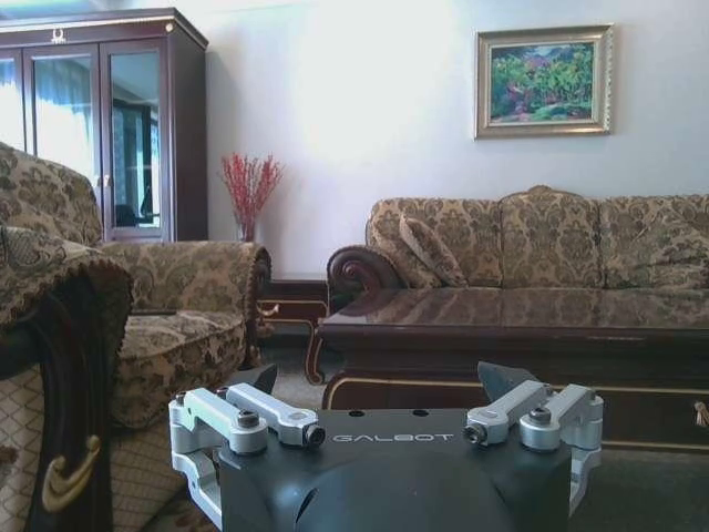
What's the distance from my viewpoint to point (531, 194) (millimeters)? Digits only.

2376

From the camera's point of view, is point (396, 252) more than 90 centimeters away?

yes

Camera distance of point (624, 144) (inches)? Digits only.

97.3

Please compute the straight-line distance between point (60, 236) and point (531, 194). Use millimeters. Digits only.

2157

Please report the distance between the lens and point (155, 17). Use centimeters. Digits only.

236.3

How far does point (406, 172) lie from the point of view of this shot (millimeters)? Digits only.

2647

